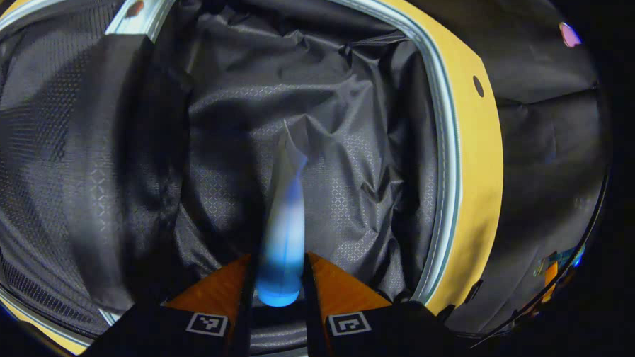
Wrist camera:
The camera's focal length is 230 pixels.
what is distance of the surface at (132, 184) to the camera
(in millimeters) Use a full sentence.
The z-distance from the camera to the surface at (132, 184) is 79 mm.
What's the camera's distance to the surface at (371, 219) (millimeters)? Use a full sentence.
The estimated depth of the surface at (371, 219) from the camera is 197 mm.
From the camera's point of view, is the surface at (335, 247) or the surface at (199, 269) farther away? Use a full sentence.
In this photo, of the surface at (199, 269) and the surface at (335, 247), the more distant one is the surface at (335, 247).
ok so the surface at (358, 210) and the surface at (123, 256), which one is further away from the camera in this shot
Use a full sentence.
Of the two, the surface at (358, 210) and the surface at (123, 256), the farther is the surface at (358, 210).
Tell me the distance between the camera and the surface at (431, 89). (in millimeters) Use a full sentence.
The surface at (431, 89) lies at roughly 164 mm from the camera.
